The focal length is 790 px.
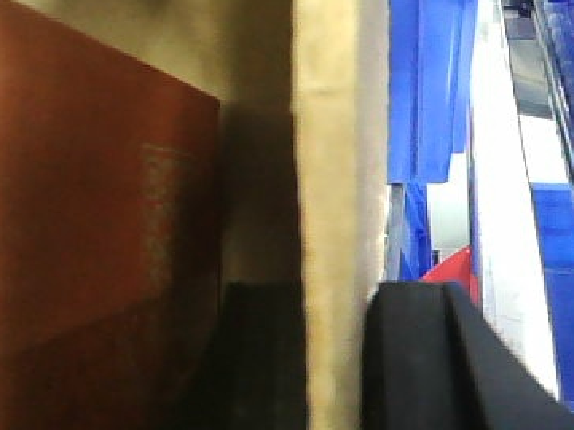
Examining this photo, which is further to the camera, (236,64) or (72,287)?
(236,64)

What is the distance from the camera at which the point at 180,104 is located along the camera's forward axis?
0.206 meters

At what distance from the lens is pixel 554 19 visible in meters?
0.778

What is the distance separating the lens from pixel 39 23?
0.127 meters

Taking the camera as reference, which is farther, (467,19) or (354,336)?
(467,19)

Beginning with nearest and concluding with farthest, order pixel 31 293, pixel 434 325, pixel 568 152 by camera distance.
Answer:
pixel 434 325, pixel 31 293, pixel 568 152

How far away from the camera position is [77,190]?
146 millimetres

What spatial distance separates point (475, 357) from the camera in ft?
0.301

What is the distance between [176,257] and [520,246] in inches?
14.51

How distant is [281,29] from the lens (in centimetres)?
26.4

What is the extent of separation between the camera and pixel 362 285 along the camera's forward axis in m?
0.090

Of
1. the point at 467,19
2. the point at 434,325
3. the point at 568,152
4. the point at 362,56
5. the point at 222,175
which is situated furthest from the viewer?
the point at 568,152

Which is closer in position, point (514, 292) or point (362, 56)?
point (362, 56)

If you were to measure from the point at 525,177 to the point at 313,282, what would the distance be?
52.6 cm

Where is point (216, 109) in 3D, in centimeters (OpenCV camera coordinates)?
(-2.3, -3.4, 25.3)

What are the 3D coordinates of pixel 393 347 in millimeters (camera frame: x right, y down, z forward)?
(13, 16, 96)

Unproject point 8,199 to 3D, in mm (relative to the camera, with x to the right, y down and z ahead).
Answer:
(-42, -3, 125)

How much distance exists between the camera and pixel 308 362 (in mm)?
87

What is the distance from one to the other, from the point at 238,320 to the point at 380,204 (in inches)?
1.02

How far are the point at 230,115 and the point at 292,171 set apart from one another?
29 mm

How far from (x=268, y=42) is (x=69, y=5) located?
0.073 m

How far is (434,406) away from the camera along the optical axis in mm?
88

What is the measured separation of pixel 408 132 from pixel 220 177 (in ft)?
1.116
